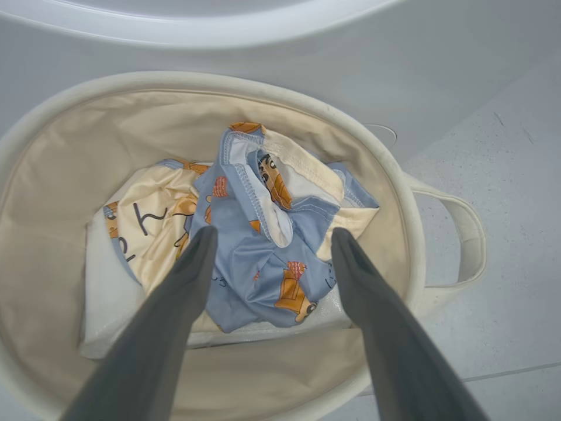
> Depth comparison between the spot at <52, 328> and the spot at <269, 345>: which is farther? Tell me briefly.
I'd go with the spot at <269, 345>.
> Estimate how far from the lens the spot at <27, 83> is. Roughly is fine. Tell me briefly.
It's roughly 23 cm from the lens.
> What's the as-the-crow-flies distance from the spot at <17, 115> to the spot at <269, 345>? Roughly is fine. Tell me briefly.
My estimate is 32 cm.
> Distance of the spot at <224, 34> from the lens? Roughly is fine. Tell me briefly.
Estimated at 20 cm.
